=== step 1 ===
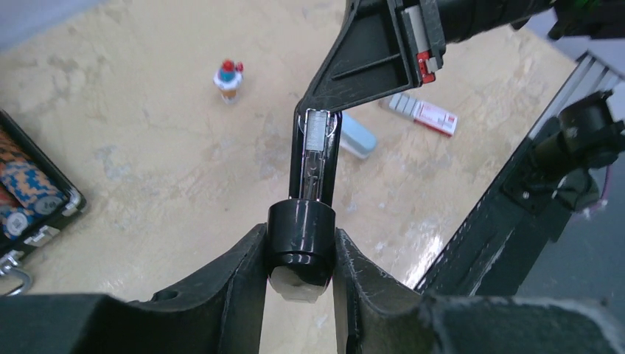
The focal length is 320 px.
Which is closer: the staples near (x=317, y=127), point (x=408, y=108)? The staples near (x=317, y=127)
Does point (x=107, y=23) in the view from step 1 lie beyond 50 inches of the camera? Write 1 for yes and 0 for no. 0
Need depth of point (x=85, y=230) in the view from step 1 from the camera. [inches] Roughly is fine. 16 inches
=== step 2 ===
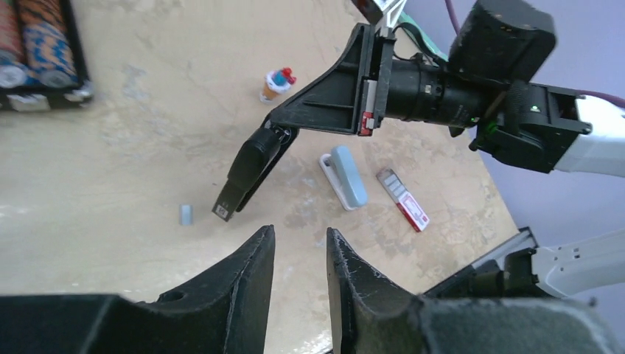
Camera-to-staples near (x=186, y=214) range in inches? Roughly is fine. 16 inches
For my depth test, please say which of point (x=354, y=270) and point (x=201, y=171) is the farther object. Point (x=201, y=171)
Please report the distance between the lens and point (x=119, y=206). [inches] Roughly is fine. 15 inches
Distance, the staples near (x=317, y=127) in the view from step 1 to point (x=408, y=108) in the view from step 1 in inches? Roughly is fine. 16 inches
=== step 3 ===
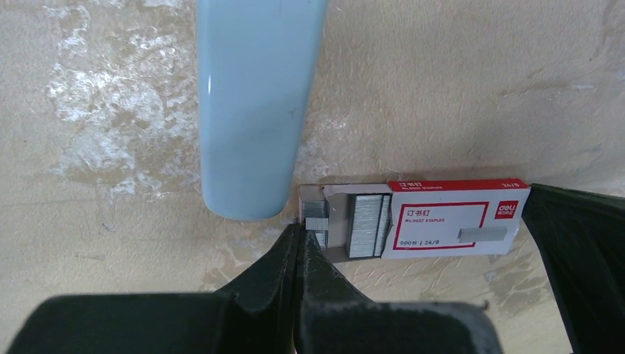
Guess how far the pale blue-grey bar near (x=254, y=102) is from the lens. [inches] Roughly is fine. 3 inches
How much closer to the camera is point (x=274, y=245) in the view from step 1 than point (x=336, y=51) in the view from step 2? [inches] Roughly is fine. 22 inches
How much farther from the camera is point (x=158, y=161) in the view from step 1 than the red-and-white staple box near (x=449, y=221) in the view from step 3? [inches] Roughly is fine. 12 inches
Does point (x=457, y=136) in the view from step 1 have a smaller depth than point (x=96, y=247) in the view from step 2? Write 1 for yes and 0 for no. 0
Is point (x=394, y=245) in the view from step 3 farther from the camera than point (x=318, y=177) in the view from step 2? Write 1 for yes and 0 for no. 0
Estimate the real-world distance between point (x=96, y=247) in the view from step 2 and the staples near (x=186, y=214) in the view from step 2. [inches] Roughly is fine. 4 inches
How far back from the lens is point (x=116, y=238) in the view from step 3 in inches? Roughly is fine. 6 inches
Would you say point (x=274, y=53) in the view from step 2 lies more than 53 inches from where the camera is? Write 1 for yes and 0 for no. 0
